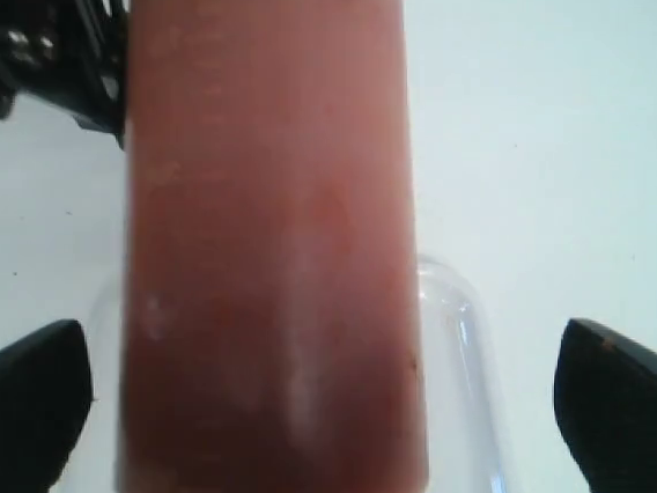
How far away does pixel (491, 112) sit from the point where this was shot? 35.0 centimeters.
Of pixel (441, 272) and pixel (571, 74), which has the smaller depth? Pixel (441, 272).
Can you estimate how far pixel (441, 272) is from pixel (533, 131)? 11.2 centimeters.
Work out how far pixel (29, 365) is from the camera's viewpoint. 9.8 centimeters.
Please estimate how far pixel (93, 184) lies from pixel (563, 358). 28.3 centimeters.
What's the distance to pixel (93, 184) from the camera position? 32.6 centimeters.
